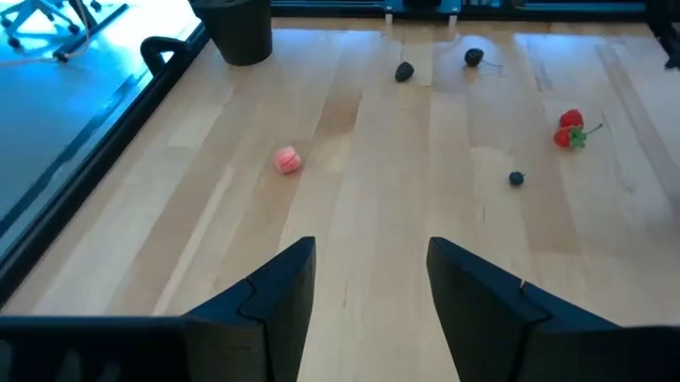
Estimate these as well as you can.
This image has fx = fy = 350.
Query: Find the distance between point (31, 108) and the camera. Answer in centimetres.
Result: 200.4
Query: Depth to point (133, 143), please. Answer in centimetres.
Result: 45.0
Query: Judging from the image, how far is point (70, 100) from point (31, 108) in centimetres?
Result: 21.6
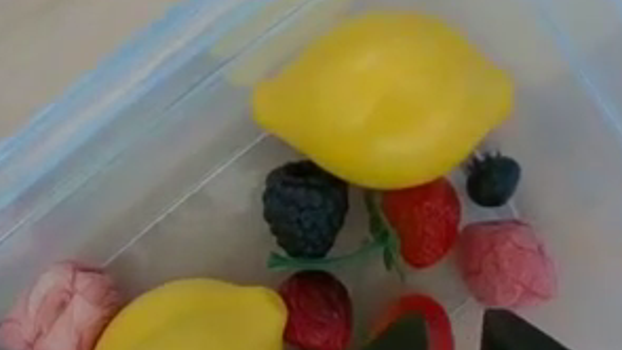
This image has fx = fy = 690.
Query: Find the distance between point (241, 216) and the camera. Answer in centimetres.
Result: 19.6
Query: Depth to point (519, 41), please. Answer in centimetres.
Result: 19.9
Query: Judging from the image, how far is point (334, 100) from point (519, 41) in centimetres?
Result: 7.2
